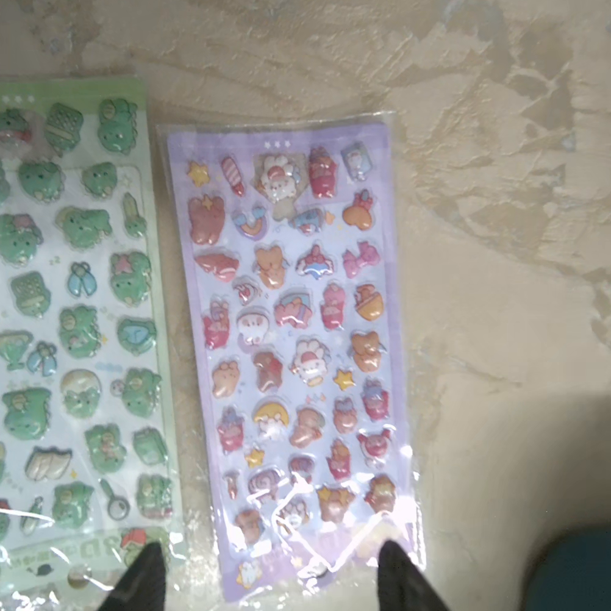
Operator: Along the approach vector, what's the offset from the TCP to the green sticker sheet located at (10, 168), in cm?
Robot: Approximately 10.0 centimetres
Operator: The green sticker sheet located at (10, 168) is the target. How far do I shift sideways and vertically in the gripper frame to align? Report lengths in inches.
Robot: 3.9 inches left; 2.7 inches up
